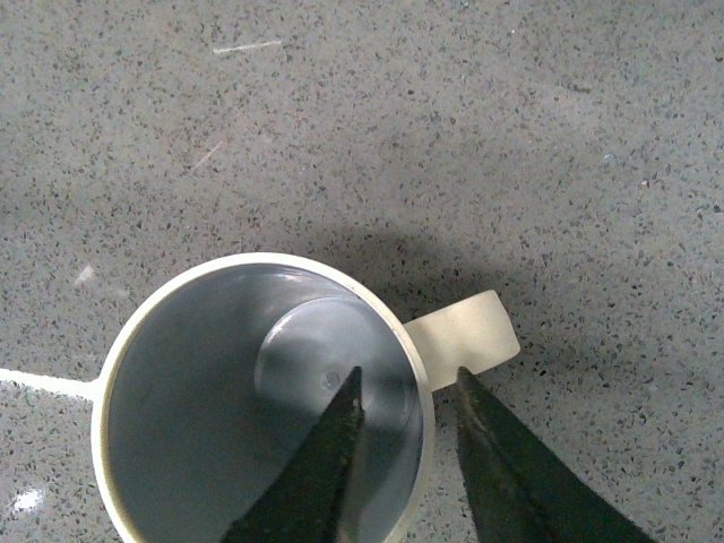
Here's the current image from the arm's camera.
the cup height off gripper centerline, wrist view = 3.3 cm down
the cup lateral offset from jaws = 6.2 cm left
approach-axis distance from the fingertips to the cup = 2.0 cm
